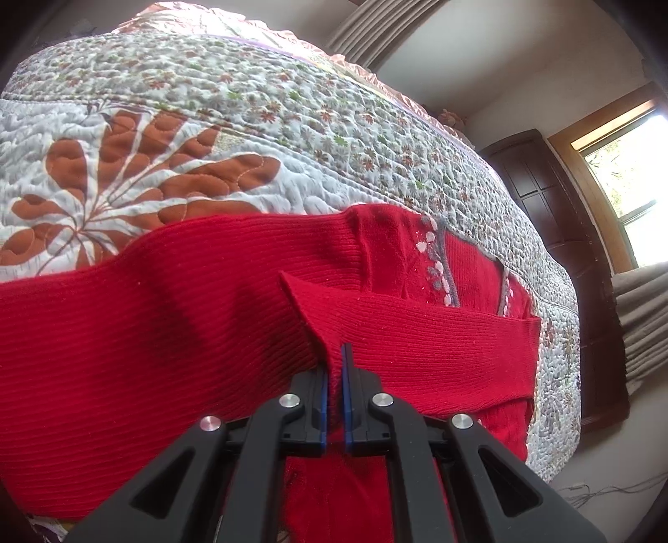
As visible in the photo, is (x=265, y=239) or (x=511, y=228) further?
(x=511, y=228)

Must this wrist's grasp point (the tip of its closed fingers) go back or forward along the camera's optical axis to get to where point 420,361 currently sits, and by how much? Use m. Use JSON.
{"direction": "forward", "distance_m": 0.036}

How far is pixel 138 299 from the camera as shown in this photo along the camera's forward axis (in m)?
0.080

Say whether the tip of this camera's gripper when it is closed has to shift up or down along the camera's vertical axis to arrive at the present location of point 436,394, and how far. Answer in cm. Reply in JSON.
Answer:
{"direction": "down", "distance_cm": 5.0}

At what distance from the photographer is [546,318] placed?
0.486m

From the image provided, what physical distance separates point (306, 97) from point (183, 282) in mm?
202

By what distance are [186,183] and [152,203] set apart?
24 millimetres

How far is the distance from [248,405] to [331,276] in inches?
3.64

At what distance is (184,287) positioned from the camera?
0.091 metres

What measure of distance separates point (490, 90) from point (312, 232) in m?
2.186

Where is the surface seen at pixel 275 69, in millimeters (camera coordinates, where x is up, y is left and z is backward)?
(212, 57, -181)

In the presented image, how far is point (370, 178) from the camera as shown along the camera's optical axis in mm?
210

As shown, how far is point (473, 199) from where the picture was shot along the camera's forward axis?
0.963 ft

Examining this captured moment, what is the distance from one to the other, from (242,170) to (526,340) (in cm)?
41.3

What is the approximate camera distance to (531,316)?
348 mm

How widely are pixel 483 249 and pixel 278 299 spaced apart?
0.892 ft

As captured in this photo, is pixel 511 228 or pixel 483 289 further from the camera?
pixel 511 228

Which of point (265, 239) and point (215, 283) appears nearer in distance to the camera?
point (215, 283)

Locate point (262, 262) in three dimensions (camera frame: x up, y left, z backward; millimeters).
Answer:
(11, 36, -127)

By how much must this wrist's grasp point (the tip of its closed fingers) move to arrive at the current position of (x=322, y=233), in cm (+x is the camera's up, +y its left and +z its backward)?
(6.8, 0.7, -3.3)

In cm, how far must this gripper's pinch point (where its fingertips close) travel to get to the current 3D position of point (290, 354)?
2.2

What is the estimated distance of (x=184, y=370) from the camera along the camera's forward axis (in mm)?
90

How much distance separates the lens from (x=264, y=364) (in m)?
0.116

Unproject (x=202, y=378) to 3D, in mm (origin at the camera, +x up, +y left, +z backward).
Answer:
(-40, 56, -94)

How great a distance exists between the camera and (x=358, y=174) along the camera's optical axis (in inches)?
8.02

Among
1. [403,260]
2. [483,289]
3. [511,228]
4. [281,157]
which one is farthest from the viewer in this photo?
[511,228]

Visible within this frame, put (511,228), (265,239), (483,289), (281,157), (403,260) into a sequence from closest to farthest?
(265,239)
(281,157)
(403,260)
(483,289)
(511,228)
